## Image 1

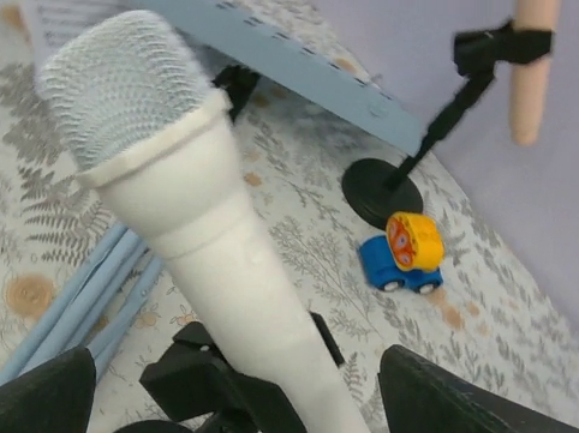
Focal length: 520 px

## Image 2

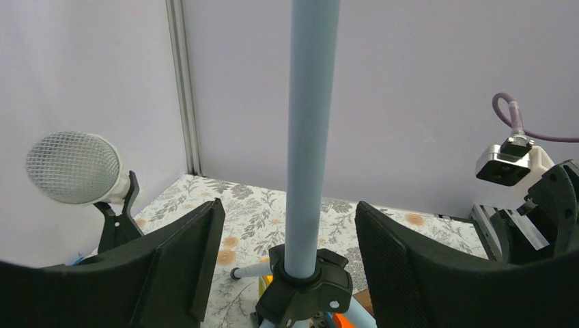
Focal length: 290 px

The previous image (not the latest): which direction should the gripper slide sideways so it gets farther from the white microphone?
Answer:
right
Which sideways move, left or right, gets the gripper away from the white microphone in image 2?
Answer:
right
